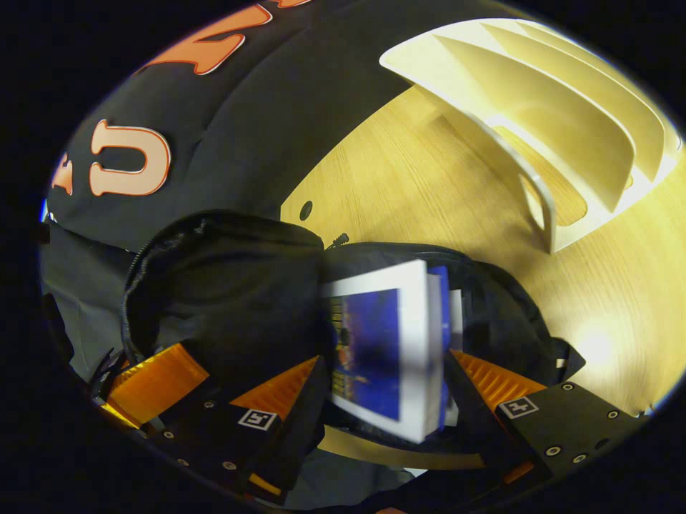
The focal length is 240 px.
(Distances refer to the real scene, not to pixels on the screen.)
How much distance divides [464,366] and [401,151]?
0.37 meters

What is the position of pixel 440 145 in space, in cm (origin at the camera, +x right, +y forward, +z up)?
(14.1, 28.6, 19.5)

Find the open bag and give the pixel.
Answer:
(229, 285)

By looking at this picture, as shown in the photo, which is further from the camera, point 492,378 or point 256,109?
point 256,109

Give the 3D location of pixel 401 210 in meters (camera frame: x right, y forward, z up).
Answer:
(0.084, 0.321, 0.079)

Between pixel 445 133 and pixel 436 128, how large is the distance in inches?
0.98

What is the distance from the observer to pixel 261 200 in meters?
0.66

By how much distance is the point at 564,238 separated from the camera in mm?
145

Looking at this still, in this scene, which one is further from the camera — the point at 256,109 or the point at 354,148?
the point at 354,148

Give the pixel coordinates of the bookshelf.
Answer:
[558, 143]

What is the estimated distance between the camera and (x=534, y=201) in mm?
174

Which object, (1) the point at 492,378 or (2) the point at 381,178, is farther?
(2) the point at 381,178

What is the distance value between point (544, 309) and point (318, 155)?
60.3 centimetres

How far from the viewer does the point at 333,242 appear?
1.419 feet

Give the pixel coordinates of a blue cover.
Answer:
(376,350)

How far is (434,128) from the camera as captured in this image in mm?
301

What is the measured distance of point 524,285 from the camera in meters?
0.17

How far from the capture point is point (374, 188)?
1.244 ft

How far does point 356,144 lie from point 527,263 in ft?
1.44

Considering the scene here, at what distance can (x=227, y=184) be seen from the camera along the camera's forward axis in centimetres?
55.2
